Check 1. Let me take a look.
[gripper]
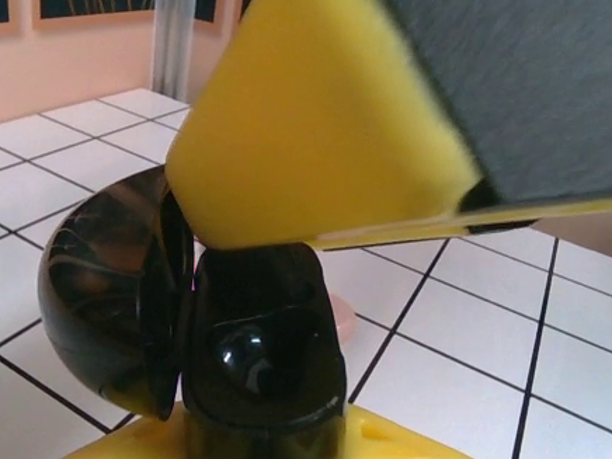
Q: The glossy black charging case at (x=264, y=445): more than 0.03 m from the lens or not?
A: Yes.
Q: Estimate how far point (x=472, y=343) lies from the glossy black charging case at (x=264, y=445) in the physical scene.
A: Straight line: 0.407 m.
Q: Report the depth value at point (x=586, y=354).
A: It's about 0.459 m away.
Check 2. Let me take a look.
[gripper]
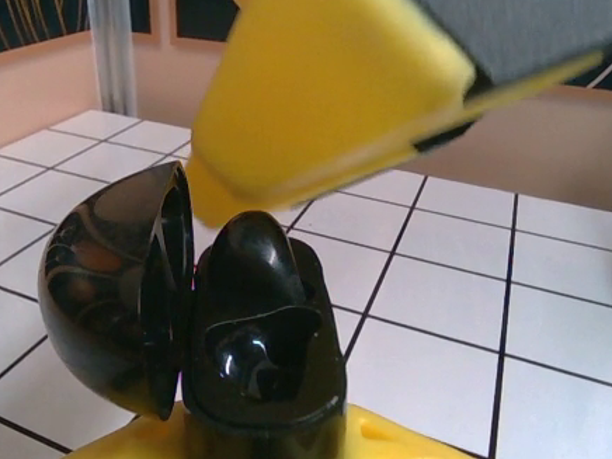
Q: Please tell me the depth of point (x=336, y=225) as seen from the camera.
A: Estimated at 0.556 m.
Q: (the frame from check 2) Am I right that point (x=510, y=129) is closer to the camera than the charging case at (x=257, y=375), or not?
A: No.
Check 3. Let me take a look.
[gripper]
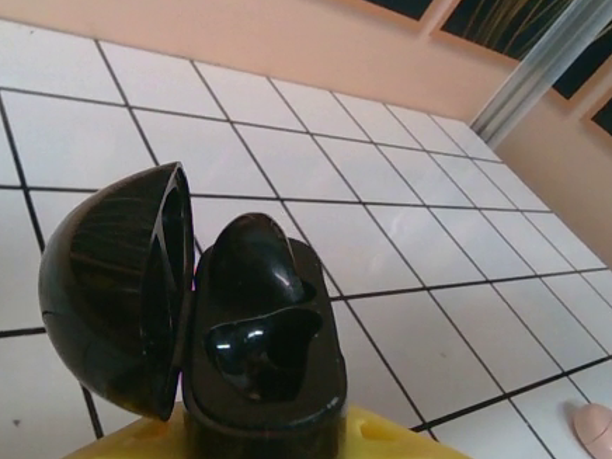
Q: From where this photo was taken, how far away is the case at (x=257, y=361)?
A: Its depth is about 0.070 m.
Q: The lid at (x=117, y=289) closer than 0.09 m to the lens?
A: Yes.
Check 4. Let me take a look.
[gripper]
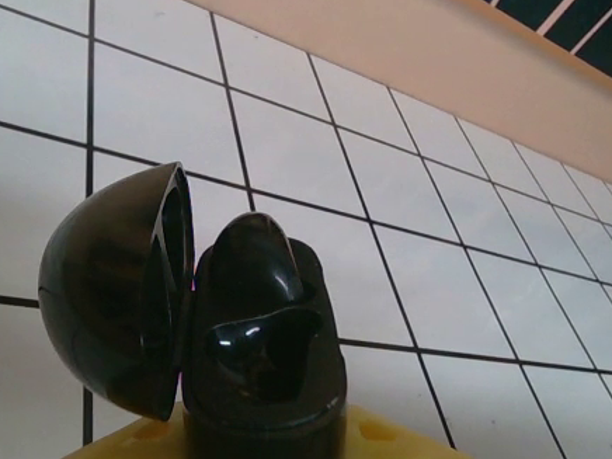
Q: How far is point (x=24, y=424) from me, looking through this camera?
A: That's 0.187 m.
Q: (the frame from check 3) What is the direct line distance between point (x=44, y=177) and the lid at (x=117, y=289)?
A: Close to 0.301 m.
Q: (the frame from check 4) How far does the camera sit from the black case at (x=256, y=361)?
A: It's about 0.069 m away.
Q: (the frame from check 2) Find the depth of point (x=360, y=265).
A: 0.496 m, roughly.
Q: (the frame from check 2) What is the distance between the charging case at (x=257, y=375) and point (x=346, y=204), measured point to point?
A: It's about 0.535 m.
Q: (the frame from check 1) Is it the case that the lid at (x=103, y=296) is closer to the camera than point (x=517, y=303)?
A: Yes.
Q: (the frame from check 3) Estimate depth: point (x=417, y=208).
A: It's about 0.571 m away.
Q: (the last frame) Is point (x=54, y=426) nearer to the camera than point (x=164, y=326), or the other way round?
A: It looks like point (x=164, y=326) is nearer.
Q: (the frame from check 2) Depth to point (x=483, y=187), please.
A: Maybe 0.660 m.
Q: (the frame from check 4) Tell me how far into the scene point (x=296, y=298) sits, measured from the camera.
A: 0.077 m or so.
